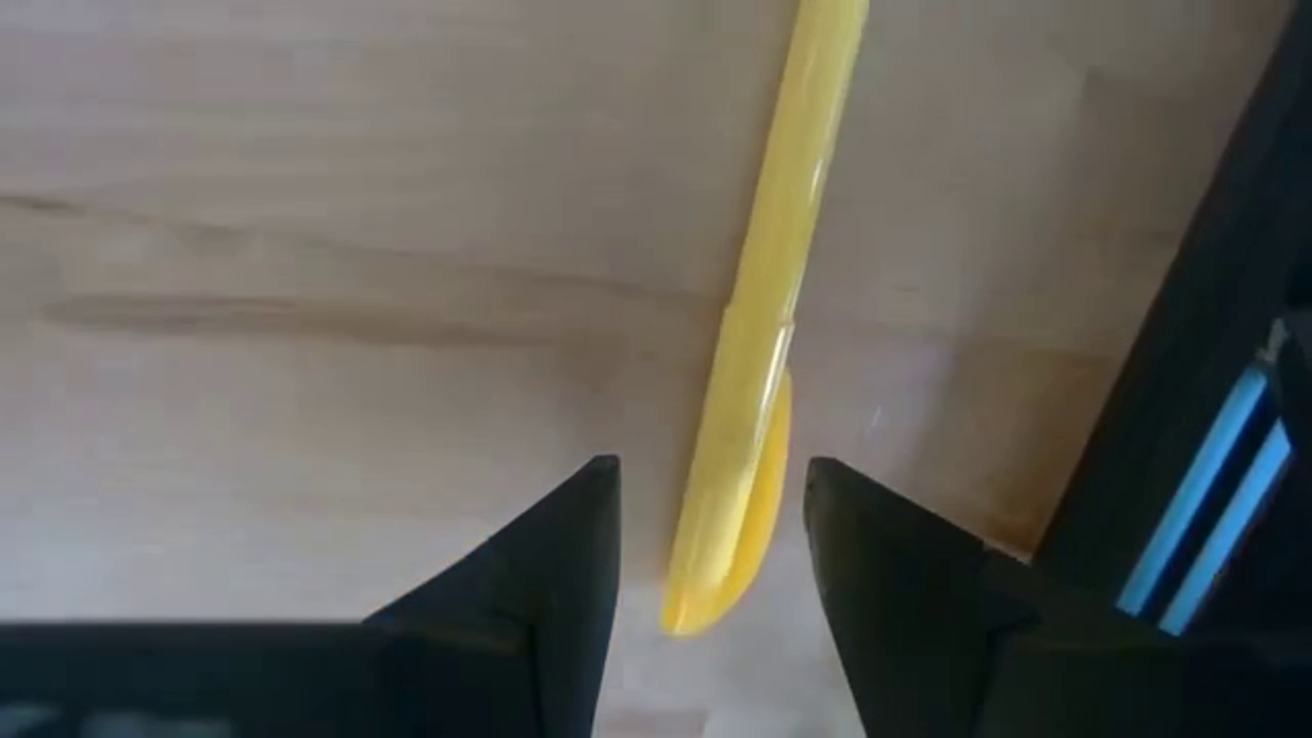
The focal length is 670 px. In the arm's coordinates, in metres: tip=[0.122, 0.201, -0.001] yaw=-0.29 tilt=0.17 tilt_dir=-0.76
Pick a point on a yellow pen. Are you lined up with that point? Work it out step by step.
Yellow pen: at (759, 351)
Spot straight below the gripper: (703, 441)
Error right in the picture: about 0.008 m
Error up in the picture: about 0.018 m
Picture right, in the arm's axes = (cos(yaw), sin(yaw)) = (cos(-0.29), sin(-0.29)) = (0.958, -0.286)
Picture up, in the arm's axes = (-sin(yaw), cos(yaw)) = (0.286, 0.958)
Move = error right * picture right + error up * picture up = 0.008 * (0.958, -0.286) + 0.018 * (0.286, 0.958) = (0.013, 0.015) m
Target = tip + move = (0.122, 0.201) + (0.013, 0.015) = (0.135, 0.216) m
Distance to move = sqrt(0.013^2 + 0.015^2) = 0.01985 m
Lined up (within 0.02 m)? 0.01985 < 0.02, so yes
